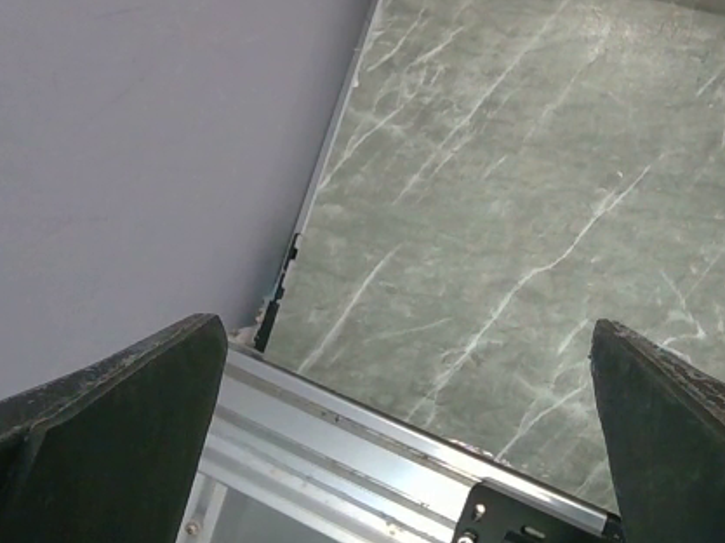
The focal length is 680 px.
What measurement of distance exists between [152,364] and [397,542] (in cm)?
36.7

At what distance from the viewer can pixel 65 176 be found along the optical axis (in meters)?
0.308

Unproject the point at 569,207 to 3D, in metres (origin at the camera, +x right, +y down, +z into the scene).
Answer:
(0.127, -0.039, 0.406)

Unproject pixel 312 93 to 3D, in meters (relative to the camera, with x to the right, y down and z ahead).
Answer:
(-0.033, -0.120, 0.459)

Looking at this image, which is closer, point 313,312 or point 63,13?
point 63,13

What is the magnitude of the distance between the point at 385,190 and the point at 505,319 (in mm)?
115

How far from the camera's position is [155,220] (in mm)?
373

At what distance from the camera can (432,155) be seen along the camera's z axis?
439 millimetres

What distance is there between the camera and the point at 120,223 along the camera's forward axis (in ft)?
1.148

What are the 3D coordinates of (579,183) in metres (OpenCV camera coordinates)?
(0.133, -0.054, 0.404)

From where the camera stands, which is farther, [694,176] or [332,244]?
[332,244]

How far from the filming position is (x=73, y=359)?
0.358 m

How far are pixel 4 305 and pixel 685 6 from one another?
15.45 inches

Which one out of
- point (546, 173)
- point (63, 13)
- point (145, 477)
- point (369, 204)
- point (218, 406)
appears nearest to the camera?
point (145, 477)

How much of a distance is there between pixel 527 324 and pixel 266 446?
7.79 inches

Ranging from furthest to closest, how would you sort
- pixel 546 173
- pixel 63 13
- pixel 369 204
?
pixel 369 204
pixel 546 173
pixel 63 13

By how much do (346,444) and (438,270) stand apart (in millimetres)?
131

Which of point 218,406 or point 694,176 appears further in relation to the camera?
point 218,406

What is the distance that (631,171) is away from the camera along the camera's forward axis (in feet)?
1.287

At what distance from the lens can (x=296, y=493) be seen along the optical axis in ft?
1.537

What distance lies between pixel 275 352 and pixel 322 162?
135mm

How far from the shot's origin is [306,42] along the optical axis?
0.430 metres

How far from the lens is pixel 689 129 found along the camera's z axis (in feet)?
1.248
